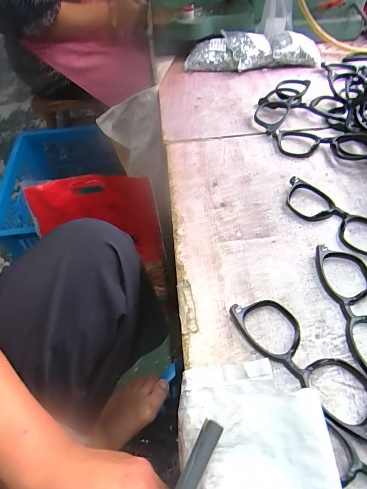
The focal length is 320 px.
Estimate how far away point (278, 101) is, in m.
0.48
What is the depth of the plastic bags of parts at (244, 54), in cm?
59.1
